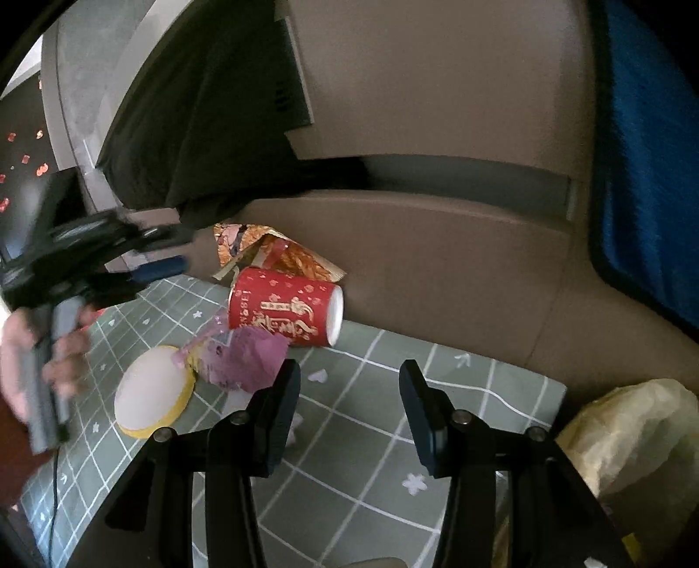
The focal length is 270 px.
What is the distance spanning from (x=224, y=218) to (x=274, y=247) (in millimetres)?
85

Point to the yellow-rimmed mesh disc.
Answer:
(150, 393)

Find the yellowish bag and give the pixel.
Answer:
(633, 442)

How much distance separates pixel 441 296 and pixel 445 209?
64 millimetres

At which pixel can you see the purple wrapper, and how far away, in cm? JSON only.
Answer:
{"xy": [250, 360], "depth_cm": 16.8}

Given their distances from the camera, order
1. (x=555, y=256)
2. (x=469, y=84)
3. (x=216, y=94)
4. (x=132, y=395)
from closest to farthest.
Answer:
1. (x=469, y=84)
2. (x=555, y=256)
3. (x=216, y=94)
4. (x=132, y=395)

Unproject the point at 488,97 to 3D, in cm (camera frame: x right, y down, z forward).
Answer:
(6.4, -8.9, 8.4)

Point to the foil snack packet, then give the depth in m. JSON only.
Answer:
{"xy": [280, 253], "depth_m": 0.217}

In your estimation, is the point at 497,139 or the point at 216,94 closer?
the point at 497,139

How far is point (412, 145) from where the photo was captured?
0.12 m

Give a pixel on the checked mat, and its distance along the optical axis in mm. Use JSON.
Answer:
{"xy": [357, 458], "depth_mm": 146}

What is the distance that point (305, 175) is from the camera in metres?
0.17

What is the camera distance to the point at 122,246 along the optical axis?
0.15 m

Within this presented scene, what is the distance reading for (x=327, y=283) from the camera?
0.21m

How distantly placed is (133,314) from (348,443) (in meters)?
0.39

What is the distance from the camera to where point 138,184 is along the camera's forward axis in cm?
32.3

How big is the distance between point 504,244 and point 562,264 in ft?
0.12

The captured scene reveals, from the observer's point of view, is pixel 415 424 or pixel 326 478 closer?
pixel 415 424

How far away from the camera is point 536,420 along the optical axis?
137 mm

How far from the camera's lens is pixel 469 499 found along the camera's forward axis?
0.04m

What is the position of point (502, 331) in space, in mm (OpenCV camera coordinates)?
(109, 26, 163)

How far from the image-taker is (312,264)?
8.49 inches
